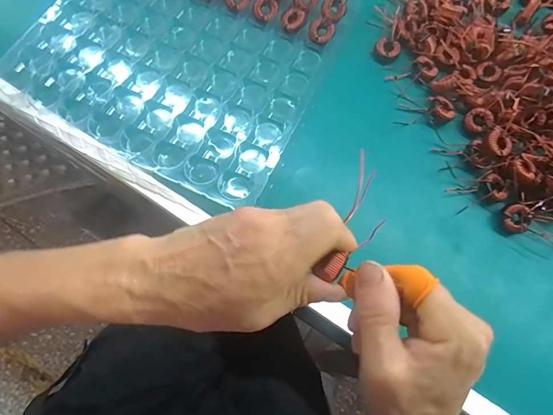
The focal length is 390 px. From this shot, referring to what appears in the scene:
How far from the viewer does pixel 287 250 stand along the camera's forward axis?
0.663 ft

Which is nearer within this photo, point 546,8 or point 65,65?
point 65,65

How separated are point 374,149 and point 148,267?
0.255m

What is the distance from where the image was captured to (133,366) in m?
0.387

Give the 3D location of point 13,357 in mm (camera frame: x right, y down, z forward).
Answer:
(-646, 369, 951)

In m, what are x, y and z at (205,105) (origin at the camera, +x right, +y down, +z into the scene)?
(-0.073, -0.105, 0.397)

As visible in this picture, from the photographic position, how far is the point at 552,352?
33.7cm

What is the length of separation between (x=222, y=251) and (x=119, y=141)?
8.41 inches

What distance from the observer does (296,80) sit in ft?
1.326

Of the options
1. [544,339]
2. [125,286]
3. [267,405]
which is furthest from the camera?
[267,405]

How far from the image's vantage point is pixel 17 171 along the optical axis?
794 millimetres

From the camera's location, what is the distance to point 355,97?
40.4cm

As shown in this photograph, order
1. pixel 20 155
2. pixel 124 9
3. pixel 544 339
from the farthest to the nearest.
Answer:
pixel 20 155 > pixel 124 9 > pixel 544 339

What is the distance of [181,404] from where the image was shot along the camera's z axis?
380 millimetres

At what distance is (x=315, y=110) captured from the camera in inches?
15.52

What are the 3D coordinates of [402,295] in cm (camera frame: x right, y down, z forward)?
(7.1, 4.9, 21.7)

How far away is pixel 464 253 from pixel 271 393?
0.764 feet

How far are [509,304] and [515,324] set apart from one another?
0.017 m

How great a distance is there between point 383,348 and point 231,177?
21.1 centimetres

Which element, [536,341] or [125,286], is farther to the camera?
[536,341]

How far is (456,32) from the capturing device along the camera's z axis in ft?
1.369

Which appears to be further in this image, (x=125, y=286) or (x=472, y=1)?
(x=472, y=1)

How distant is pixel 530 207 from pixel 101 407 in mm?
442
